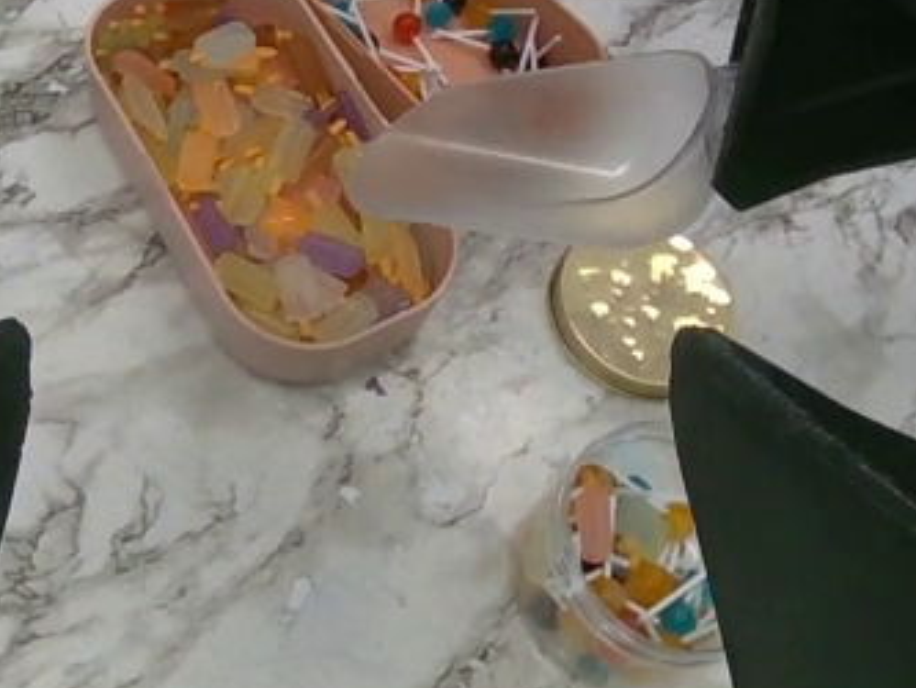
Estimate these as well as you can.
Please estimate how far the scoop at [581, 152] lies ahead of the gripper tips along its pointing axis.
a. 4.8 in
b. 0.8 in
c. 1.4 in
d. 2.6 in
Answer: a
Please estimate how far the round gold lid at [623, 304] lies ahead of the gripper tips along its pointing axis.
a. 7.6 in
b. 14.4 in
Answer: a
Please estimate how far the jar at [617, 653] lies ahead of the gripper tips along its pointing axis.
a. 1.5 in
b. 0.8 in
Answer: a
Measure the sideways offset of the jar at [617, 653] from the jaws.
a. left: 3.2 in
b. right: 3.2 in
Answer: b
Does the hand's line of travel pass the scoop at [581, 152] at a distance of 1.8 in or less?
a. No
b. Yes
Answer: a
